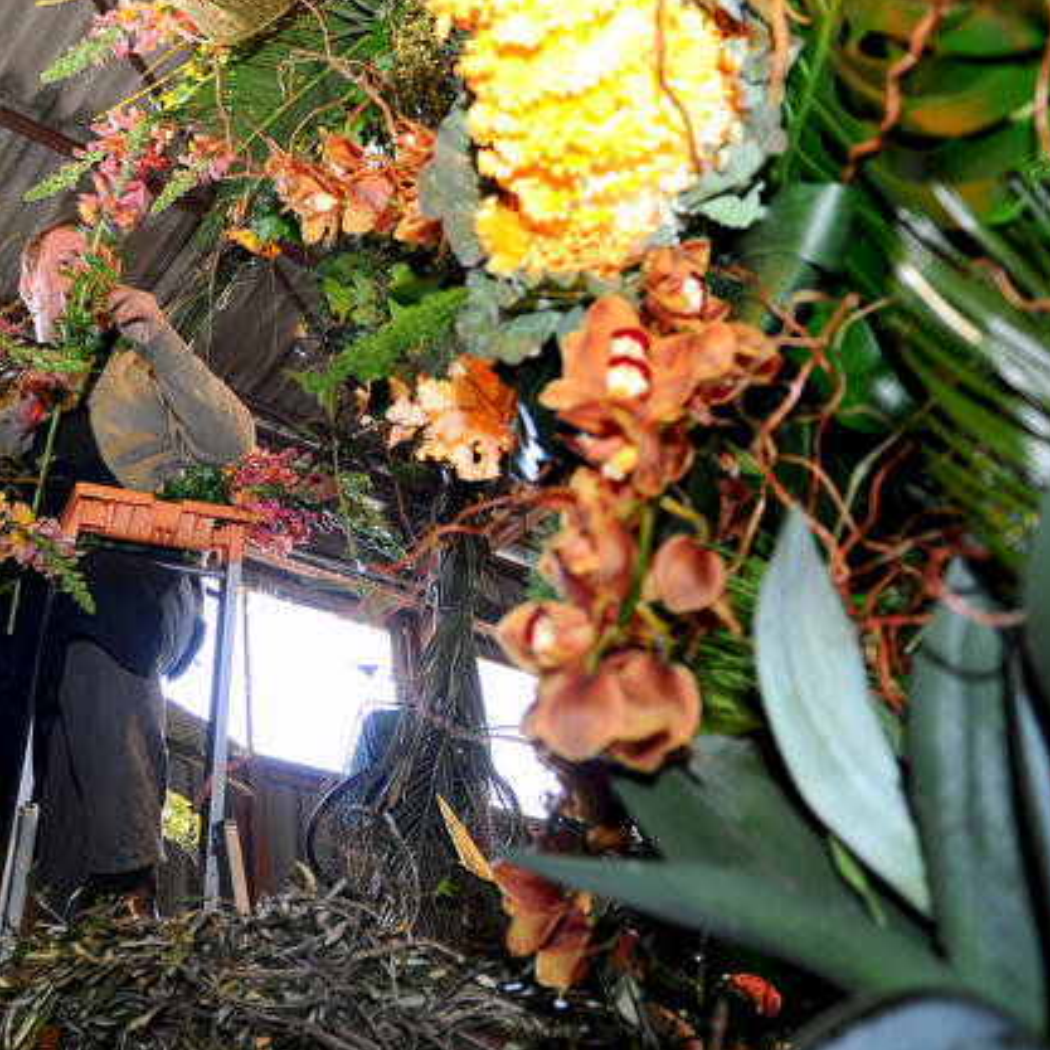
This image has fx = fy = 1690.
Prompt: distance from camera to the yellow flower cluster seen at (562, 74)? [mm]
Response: The z-distance from the camera to the yellow flower cluster seen at (562, 74) is 1633 mm.

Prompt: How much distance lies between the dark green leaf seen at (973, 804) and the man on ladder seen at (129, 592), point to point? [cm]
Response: The estimated distance from the man on ladder seen at (129, 592) to the dark green leaf seen at (973, 804) is 271.3 cm.

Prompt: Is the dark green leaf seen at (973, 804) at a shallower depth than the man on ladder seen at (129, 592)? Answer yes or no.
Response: Yes.

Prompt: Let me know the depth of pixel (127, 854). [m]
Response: Pixel (127, 854) is at a depth of 3.564 m.

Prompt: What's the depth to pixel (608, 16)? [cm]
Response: Pixel (608, 16) lies at roughly 164.6 cm from the camera.

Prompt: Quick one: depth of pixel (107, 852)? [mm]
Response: Measured from the camera, pixel (107, 852) is 3549 mm away.

